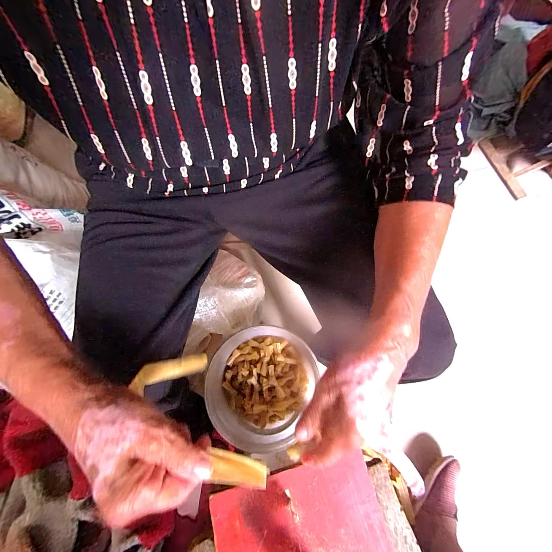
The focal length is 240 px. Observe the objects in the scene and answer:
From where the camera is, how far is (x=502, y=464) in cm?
115.1

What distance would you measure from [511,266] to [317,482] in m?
1.53

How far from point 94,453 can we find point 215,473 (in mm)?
90

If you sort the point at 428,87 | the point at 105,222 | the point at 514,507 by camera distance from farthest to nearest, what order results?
the point at 514,507, the point at 105,222, the point at 428,87

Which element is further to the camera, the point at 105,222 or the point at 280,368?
the point at 280,368

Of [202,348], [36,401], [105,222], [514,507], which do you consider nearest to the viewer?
[36,401]

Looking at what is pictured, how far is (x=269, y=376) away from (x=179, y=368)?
289 mm

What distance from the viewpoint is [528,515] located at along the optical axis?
1.03 meters

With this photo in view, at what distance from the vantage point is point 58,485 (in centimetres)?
50.0

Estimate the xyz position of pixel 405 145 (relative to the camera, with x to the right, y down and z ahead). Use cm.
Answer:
(13.1, -13.2, 24.2)

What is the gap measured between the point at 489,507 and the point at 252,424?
1396mm

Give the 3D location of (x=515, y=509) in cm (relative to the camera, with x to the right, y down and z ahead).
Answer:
(106.8, 103.8, 106.2)

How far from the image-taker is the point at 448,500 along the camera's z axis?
21.95 inches

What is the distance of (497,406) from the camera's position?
1243 millimetres

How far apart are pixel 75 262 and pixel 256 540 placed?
56.8 cm

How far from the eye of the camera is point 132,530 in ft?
1.57

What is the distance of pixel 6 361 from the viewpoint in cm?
17.1

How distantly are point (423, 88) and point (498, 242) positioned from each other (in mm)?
1458

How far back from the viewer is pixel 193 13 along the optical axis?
17.4 cm

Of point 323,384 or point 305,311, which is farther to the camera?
point 305,311

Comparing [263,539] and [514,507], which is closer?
[263,539]

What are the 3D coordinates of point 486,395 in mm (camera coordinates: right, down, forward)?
(1140, 648, 1293)

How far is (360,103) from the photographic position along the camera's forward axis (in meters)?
0.26
